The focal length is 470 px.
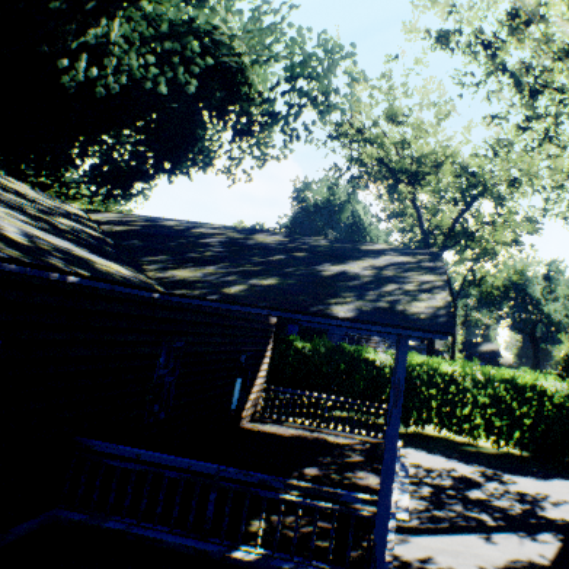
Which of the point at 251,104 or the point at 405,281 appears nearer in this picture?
the point at 405,281

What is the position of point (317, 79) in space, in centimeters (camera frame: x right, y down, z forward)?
(142, -877, 1886)

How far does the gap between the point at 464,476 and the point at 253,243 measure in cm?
889

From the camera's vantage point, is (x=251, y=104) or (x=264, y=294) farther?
(x=251, y=104)

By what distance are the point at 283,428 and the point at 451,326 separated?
10.8 meters

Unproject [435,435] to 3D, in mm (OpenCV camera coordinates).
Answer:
(6129, 5956, 18950)

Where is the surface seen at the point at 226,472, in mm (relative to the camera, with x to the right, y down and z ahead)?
(-794, 2714, 7548)

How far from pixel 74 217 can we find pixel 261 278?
536 centimetres

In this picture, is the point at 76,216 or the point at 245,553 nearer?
the point at 245,553

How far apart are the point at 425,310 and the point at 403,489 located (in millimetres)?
6009

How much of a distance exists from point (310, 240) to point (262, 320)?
204 inches

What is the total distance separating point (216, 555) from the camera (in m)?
7.27

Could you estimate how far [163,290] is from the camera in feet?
24.2

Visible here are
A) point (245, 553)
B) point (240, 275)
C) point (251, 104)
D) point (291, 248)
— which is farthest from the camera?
point (251, 104)

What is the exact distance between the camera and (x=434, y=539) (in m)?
8.94

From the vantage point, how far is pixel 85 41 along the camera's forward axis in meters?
13.4

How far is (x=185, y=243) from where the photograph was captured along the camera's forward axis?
428 inches

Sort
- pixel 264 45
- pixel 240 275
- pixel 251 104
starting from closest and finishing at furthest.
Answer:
pixel 240 275
pixel 264 45
pixel 251 104

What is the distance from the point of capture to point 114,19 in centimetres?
1356

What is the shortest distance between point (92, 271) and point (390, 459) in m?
4.73

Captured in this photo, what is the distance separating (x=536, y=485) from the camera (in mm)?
13378

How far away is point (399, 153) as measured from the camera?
31618 mm

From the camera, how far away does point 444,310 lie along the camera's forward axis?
23.5 feet
